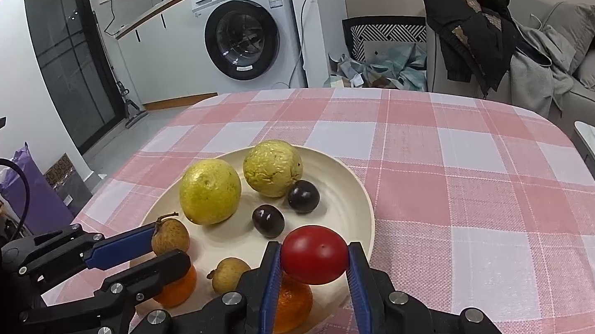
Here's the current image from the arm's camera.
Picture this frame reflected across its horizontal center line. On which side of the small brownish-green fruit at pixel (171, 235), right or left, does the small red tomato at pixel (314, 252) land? right
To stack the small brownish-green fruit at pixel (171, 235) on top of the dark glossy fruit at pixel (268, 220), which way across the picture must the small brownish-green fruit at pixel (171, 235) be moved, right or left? right
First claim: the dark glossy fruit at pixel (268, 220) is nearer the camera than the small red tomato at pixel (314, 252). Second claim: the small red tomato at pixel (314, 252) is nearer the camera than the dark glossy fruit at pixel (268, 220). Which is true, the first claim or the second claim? the second claim
